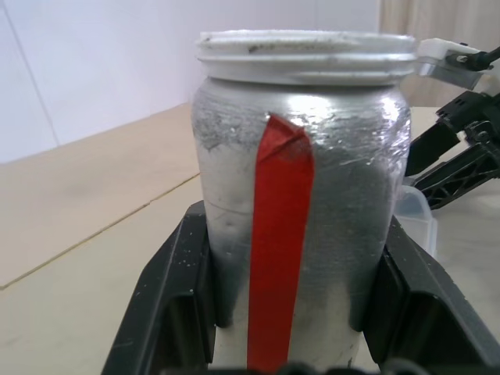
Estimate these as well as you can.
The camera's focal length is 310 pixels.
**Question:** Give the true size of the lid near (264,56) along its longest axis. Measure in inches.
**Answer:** 1.6in

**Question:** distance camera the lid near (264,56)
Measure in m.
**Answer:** 0.054m

